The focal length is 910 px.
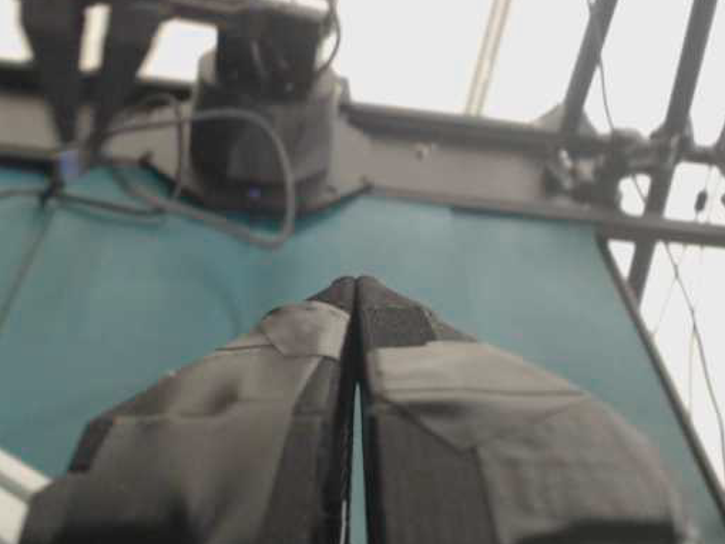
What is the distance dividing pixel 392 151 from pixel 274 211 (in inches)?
6.81

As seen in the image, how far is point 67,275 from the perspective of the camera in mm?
632

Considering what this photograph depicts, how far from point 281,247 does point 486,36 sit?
2.456 feet

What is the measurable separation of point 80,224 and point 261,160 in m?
0.150

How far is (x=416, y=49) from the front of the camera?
1339 mm

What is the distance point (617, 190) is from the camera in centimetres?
86.3

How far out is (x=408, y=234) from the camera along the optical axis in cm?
74.2

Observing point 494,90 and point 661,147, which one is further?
point 494,90

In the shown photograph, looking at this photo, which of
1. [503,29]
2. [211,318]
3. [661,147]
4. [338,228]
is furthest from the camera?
[503,29]

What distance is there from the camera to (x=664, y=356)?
66.3cm

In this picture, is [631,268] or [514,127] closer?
[631,268]

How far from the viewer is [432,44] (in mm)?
1335

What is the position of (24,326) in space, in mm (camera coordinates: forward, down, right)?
(583, 35, -217)

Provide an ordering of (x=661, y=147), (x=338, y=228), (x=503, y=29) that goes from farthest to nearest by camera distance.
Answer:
(x=503, y=29), (x=661, y=147), (x=338, y=228)

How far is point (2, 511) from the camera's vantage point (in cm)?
44.9

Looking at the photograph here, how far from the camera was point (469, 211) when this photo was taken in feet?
2.581

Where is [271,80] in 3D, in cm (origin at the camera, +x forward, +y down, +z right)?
(71.4, -15.1, -7.2)

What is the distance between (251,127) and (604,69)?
1.259 feet

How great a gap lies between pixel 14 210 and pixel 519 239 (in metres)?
0.402

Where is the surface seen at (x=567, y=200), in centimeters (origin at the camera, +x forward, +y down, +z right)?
(83.1, -6.6, 18.8)

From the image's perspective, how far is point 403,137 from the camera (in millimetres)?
884

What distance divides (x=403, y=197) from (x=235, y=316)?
228mm

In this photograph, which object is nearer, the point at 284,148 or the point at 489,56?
the point at 284,148
